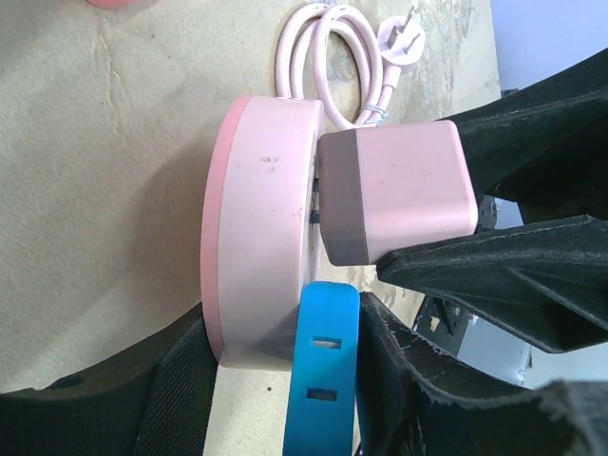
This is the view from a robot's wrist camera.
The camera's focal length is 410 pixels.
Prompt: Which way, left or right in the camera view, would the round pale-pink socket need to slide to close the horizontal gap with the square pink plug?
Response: Right.

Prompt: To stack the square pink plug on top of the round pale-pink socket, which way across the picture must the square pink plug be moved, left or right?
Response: Left.

